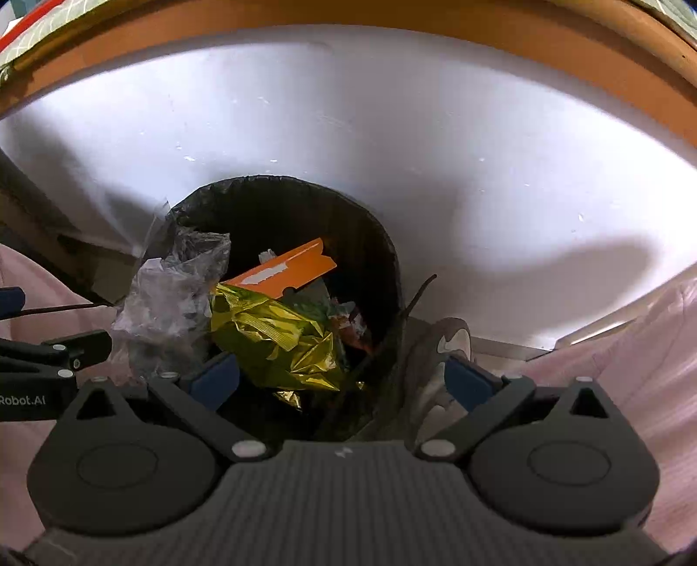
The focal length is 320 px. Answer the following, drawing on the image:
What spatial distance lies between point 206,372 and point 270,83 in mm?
215

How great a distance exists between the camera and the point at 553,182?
232 mm

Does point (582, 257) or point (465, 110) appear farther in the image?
point (582, 257)

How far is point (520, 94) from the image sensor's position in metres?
0.173

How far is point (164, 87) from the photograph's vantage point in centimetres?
22.3

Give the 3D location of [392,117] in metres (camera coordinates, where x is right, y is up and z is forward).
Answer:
(0.036, 0.122, 0.223)

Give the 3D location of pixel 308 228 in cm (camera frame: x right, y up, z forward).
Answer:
(-3.9, 5.4, 35.2)

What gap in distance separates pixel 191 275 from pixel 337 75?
0.746ft

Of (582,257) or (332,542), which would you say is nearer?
(332,542)

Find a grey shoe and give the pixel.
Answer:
(444,348)

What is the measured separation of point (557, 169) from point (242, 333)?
0.304 metres

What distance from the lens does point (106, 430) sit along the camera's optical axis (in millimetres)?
50

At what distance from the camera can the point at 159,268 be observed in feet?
0.869

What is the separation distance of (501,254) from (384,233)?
0.495 feet

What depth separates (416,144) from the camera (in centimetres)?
24.2

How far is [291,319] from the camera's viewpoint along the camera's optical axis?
0.277 m

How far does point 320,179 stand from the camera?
306 millimetres

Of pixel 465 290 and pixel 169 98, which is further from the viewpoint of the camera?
pixel 465 290
